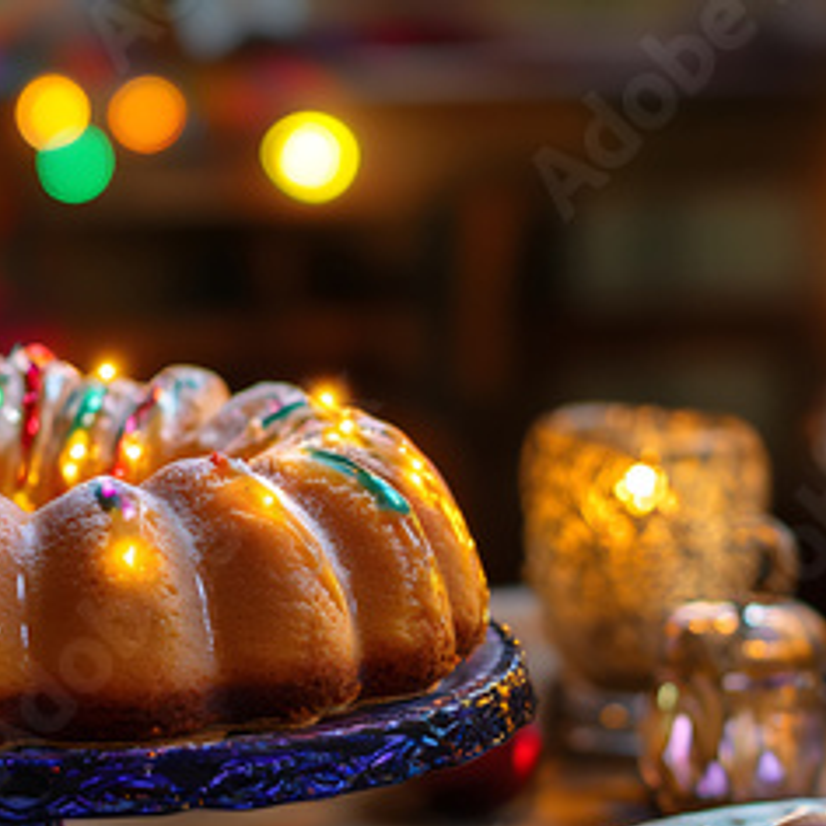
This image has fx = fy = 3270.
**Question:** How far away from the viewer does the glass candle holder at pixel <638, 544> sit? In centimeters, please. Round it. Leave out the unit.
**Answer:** 110

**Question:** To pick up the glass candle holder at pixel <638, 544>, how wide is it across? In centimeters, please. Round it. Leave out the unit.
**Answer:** 9

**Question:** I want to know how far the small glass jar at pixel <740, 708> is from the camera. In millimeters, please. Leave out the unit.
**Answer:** 993

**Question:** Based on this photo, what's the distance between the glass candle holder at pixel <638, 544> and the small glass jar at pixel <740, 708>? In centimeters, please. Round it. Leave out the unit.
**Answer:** 12

